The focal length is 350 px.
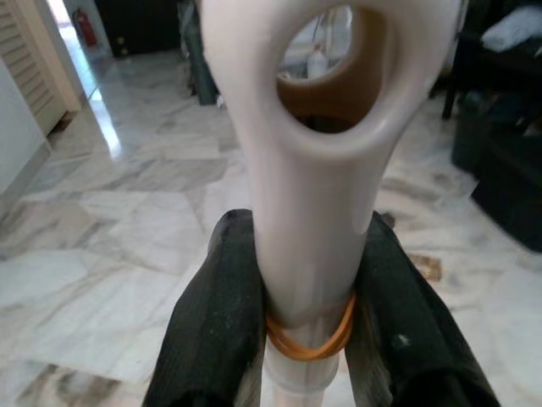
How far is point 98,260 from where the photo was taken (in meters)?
1.25

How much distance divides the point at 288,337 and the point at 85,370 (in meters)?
1.07

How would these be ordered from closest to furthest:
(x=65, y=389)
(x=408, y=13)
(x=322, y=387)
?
(x=408, y=13)
(x=322, y=387)
(x=65, y=389)

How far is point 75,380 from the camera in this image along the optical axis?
90.0cm

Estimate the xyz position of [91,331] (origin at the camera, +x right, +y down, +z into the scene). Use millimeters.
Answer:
(-535, 378, 1009)

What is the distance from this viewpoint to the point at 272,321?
0.237 feet

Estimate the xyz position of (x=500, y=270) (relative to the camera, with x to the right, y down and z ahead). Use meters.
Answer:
(0.694, 0.208, 1.058)

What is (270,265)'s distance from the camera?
6.3cm

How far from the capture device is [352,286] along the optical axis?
6.9 cm

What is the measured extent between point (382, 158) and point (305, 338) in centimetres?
4.1

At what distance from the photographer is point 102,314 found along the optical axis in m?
1.05

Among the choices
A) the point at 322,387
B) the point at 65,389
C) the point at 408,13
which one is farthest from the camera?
the point at 65,389

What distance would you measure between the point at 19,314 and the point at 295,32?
1.36 m

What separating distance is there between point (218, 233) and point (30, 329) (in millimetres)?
1255

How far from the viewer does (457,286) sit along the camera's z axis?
1.02 metres

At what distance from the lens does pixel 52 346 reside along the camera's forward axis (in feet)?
3.21

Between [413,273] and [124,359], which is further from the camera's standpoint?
[124,359]

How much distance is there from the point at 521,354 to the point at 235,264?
3.518 feet

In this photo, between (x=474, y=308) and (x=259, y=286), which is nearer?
(x=259, y=286)

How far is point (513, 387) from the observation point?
809 millimetres

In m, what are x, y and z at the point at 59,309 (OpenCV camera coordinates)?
(-0.675, 0.339, 1.083)

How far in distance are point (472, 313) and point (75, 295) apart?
3.951 feet
